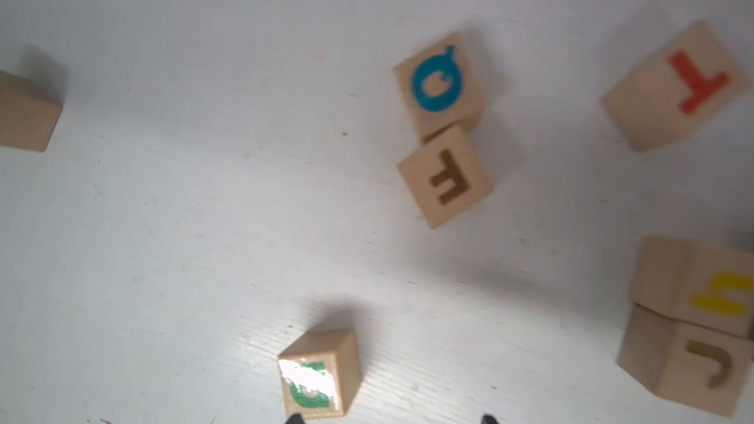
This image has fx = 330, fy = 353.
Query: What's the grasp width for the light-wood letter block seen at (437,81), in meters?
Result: 0.030 m.
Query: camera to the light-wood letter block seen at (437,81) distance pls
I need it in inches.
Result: 5.3 in.
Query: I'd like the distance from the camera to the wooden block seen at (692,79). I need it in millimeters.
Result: 122 mm.
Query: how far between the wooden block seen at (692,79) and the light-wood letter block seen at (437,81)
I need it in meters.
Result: 0.094 m.
